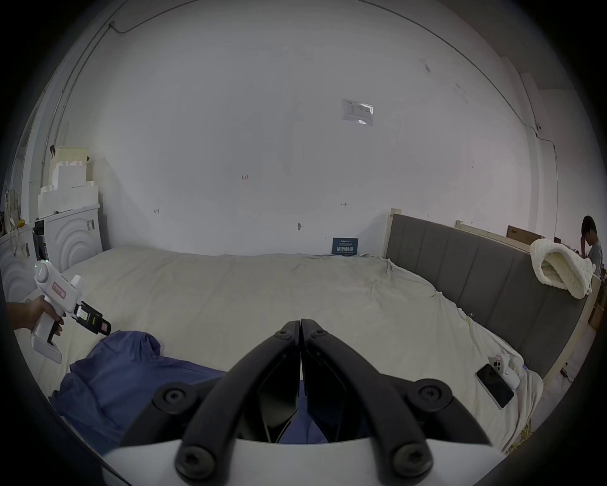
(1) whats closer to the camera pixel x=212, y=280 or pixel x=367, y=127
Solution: Pixel x=212, y=280.
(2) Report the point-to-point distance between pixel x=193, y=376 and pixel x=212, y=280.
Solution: 47.0cm.
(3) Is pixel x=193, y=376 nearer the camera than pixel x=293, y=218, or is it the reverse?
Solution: Pixel x=193, y=376.
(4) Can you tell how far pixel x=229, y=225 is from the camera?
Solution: 103.6cm.
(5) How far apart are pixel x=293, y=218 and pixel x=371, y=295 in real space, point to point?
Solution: 64.6cm.
